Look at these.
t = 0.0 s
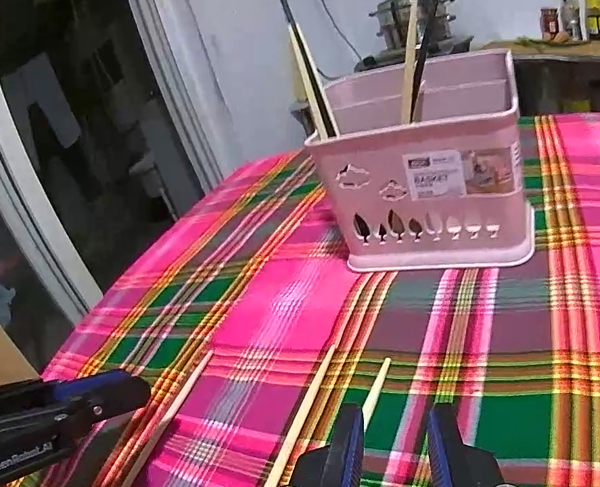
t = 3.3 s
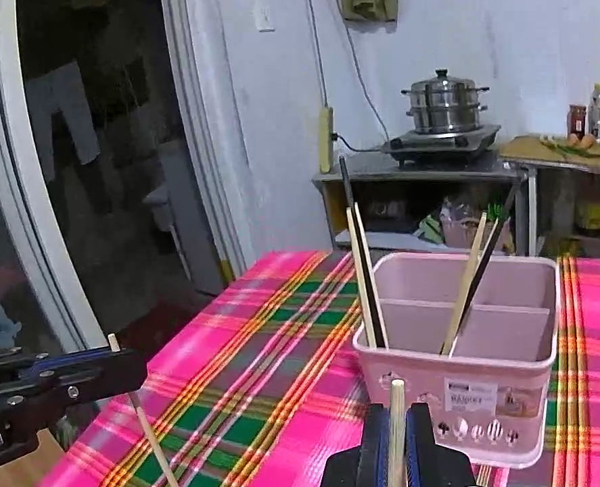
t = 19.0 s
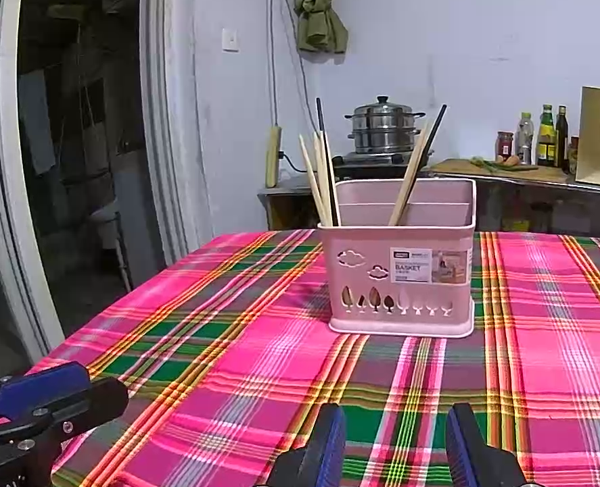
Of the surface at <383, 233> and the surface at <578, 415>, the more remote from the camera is the surface at <383, 233>.
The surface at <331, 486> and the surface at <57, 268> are 3.353 m apart.
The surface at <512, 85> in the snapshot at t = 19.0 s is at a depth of 1.444 m.
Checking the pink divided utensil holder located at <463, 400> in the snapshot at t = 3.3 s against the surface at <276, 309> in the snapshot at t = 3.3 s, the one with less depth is the pink divided utensil holder located at <463, 400> in the snapshot at t = 3.3 s.
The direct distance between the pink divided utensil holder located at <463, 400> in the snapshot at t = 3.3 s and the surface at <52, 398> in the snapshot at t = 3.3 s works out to 0.256 m.
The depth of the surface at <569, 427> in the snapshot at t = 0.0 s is 0.144 m.
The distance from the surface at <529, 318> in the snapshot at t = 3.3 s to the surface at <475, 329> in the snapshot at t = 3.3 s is 0.043 m.
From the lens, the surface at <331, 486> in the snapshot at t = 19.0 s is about 0.084 m away.
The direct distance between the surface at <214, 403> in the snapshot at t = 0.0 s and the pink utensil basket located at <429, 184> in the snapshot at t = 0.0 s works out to 0.201 m.
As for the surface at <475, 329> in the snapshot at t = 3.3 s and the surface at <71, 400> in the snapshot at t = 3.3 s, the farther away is the surface at <475, 329> in the snapshot at t = 3.3 s.
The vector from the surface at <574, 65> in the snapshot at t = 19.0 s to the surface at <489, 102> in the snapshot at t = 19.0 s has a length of 0.399 m.
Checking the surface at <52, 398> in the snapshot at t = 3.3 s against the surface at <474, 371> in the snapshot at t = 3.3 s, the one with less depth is the surface at <52, 398> in the snapshot at t = 3.3 s.
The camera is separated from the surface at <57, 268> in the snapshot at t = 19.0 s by 2.841 m.
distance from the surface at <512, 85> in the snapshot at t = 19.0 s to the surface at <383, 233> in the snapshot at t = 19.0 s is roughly 1.465 m
